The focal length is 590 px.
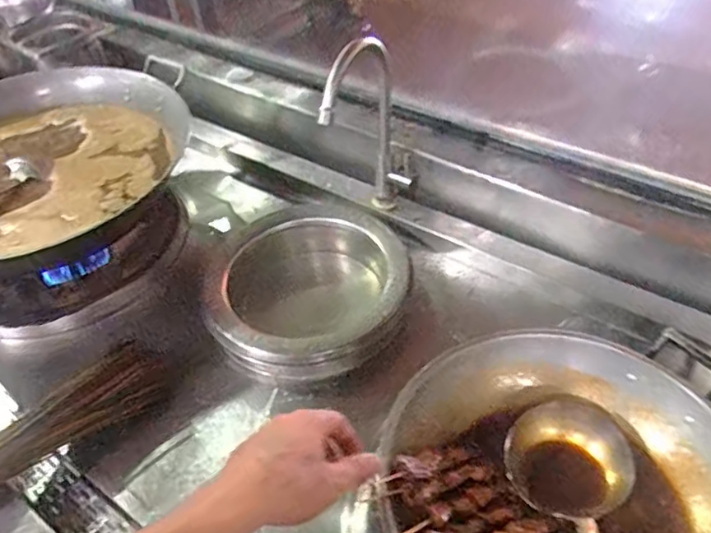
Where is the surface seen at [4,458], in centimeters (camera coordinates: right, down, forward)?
(-38.6, 21.1, 65.2)

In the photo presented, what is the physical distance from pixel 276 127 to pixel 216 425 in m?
0.616

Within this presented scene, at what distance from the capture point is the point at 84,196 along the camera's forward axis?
2.754 feet

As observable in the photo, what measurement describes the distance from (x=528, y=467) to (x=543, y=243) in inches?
14.61

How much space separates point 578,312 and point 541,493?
0.325 m

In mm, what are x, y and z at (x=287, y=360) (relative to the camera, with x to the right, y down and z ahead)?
(-88, 123, 772)

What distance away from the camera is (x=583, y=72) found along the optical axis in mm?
1318

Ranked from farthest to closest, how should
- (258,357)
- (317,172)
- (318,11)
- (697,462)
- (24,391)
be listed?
(318,11) → (317,172) → (24,391) → (258,357) → (697,462)

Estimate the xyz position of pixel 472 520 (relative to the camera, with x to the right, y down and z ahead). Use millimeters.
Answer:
(109, 237, 554)

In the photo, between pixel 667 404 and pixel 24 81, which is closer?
pixel 667 404

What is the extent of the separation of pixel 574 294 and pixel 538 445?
0.303 metres

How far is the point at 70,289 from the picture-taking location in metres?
0.884

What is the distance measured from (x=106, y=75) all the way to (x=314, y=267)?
49.1 cm

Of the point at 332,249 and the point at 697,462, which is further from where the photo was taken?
the point at 332,249

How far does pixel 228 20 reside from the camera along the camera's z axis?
2.699 meters

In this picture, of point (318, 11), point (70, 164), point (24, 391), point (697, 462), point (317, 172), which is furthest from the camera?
point (318, 11)

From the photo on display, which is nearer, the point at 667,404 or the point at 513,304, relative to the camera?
the point at 667,404

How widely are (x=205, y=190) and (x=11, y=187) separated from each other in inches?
13.92

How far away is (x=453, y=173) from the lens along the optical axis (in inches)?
36.01

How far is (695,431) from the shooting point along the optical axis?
60.2 cm

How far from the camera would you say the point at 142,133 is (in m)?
0.992

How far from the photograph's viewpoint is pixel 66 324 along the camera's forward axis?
859 mm

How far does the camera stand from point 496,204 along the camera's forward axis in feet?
2.989
